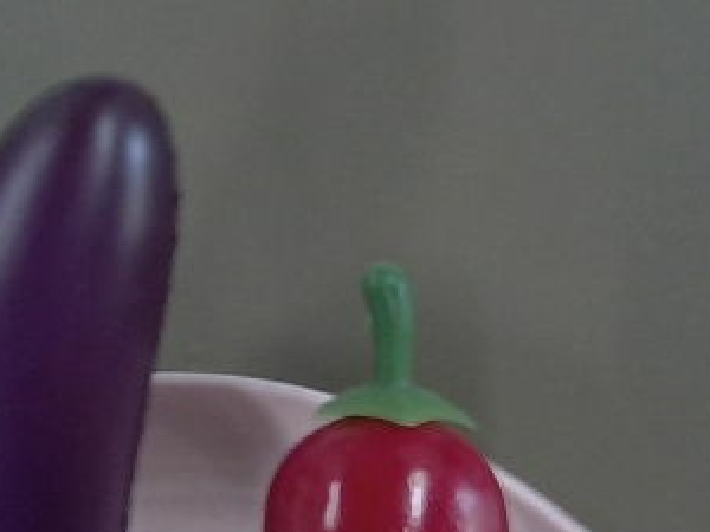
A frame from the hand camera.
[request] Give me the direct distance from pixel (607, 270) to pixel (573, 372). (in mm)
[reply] 23 millimetres
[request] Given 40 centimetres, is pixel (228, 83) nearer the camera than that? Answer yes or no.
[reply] yes
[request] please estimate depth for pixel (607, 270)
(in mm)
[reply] 238 millimetres
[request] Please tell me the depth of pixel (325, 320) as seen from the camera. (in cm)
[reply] 23.9 centimetres
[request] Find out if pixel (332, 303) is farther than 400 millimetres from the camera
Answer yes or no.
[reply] no
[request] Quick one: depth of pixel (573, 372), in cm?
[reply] 23.2 centimetres
